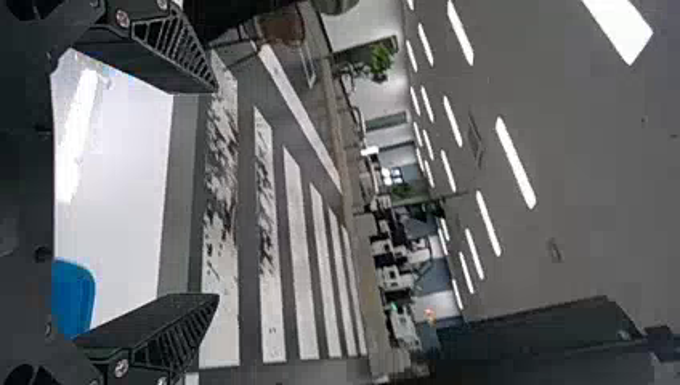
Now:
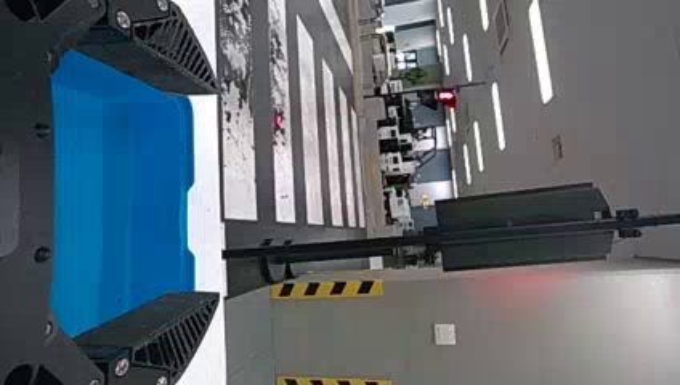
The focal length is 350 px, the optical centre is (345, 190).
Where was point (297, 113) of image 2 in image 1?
[285, 237]
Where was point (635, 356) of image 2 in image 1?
out of view
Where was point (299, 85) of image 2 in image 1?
[286, 210]
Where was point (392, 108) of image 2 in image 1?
[383, 222]
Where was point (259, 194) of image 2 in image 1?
[242, 333]
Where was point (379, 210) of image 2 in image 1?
[381, 332]
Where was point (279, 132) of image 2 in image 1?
[266, 259]
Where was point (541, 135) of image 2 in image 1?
[534, 239]
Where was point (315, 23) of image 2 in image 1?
[301, 152]
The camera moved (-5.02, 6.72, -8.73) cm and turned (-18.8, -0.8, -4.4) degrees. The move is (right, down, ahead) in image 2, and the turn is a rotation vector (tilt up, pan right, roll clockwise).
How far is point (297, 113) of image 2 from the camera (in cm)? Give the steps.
Same point in image 1: (285, 237)
Lens distortion: small
Corrected for the turn = (285, 237) rotated by (18.8, 0.8, 4.4) degrees = (290, 116)
Parallax in x = 290 - 297 = -7 px, too small to triangulate
Depth ≈ 338.5 cm
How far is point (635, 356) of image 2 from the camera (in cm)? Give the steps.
Same point in image 1: out of view, so can't triangulate
Depth ≈ 191.2 cm
